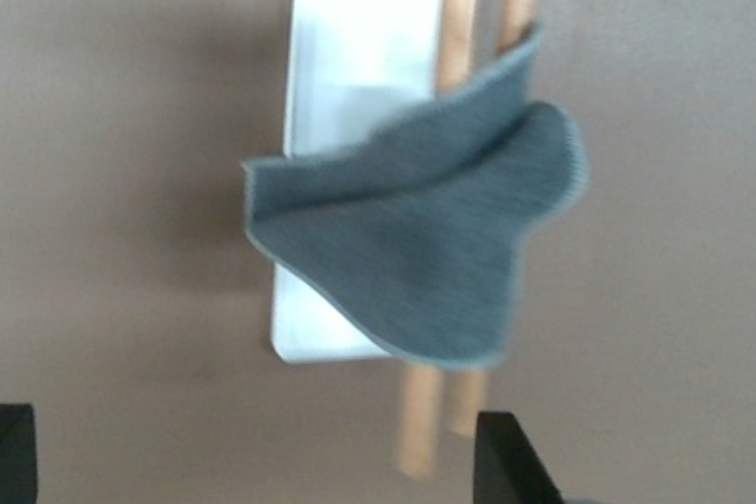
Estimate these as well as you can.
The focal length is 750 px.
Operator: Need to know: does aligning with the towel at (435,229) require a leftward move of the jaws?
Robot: No
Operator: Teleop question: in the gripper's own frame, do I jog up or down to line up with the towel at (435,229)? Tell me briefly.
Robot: The gripper should go up.
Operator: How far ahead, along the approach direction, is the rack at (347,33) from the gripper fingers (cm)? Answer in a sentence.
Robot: The forward offset of the rack at (347,33) from the gripper's fingertips along the gripper's pointing direction is 26.2 cm.
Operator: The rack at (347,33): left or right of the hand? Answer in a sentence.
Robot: To center on the rack at (347,33), the arm must translate right.
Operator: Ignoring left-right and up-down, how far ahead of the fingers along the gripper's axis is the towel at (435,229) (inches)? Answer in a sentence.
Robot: Counting only the direction the gripper points, the towel at (435,229) is ahead of the jaw tips by 6.0 in.
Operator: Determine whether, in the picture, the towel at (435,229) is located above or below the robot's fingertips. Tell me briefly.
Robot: The towel at (435,229) appears above the robot's fingertips in the picture.
